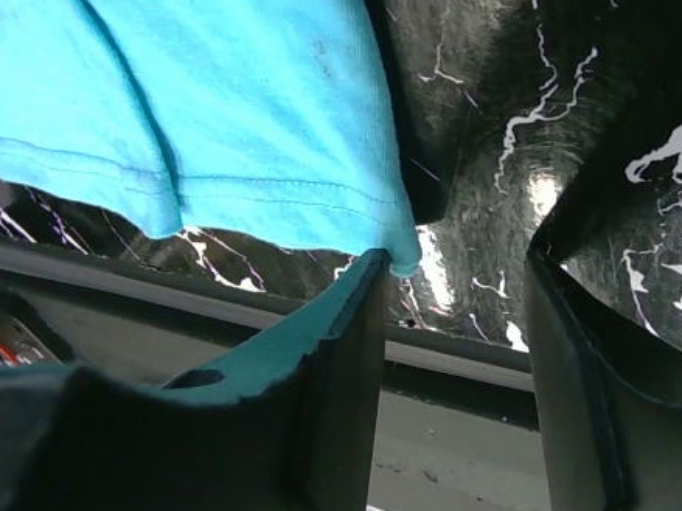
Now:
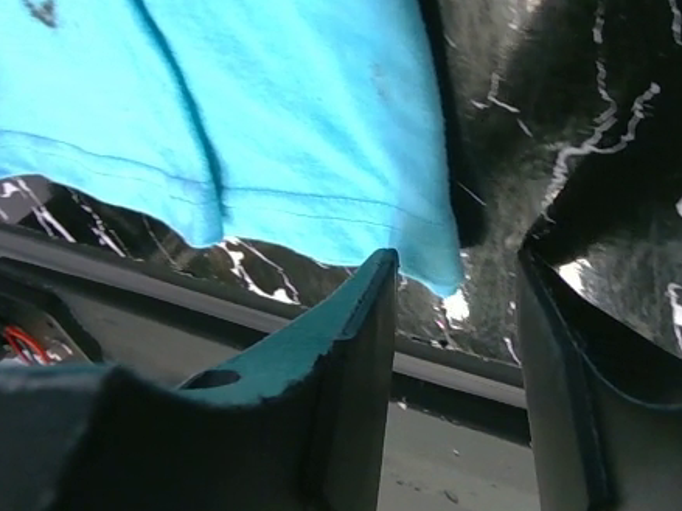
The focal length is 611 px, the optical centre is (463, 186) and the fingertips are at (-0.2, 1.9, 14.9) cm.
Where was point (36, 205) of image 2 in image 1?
out of view
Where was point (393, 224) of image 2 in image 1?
[349, 205]
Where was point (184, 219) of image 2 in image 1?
[140, 211]
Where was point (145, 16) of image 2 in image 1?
[84, 3]
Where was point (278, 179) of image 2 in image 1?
[233, 165]
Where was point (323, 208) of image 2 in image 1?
[280, 192]
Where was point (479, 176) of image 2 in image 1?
[430, 151]
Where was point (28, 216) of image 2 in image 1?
out of view
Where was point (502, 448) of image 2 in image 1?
[478, 425]
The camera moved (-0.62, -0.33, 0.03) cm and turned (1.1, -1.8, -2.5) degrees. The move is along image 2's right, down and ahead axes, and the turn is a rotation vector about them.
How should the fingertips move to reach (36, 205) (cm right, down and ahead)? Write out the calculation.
In image 1: out of view, so can't triangulate
Depth: about 26.3 cm
Right of the camera: about -18.6 cm
Down from the camera: about 0.8 cm
From the fingertips = (right, down, depth) - fingertips = (-18.6, 0.8, 26.3) - (-0.2, 1.9, 14.9) = (-18.4, -1.1, 11.4) cm
Between the fingers? no
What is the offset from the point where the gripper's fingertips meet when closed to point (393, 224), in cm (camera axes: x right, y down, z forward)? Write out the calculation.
In image 1: (349, 205)
Lens distortion: small
Without the rotation = (349, 205) rotated by (-1.1, 1.8, 2.5) degrees = (368, 212)
Disparity in x = 368 - 393 = -25 px
Pixels from centre = 368 - 463 = -95 px
Depth = (focal length * move right - pixels from centre * move ahead) / disparity = (611 * (-0.62) - (-95) * 0.03) / (-25) = (-378.82 - (-2.85)) / (-25) = -375.97 / (-25) = 15.0 cm
Right of the camera = (x - centre x) * depth / focal length = (393 - 463) * 15.0 / 611 = -1.7 cm
Down from the camera = (y - centre y) * depth / focal length = (224 - 186) * 15.0 / 611 = 0.9 cm
From the fingertips = (right, down, depth) - fingertips = (-1.7, 0.9, 15.0) - (-0.2, 1.9, 14.9) = (-1.5, -1.0, 0.1) cm
Between the fingers? maybe
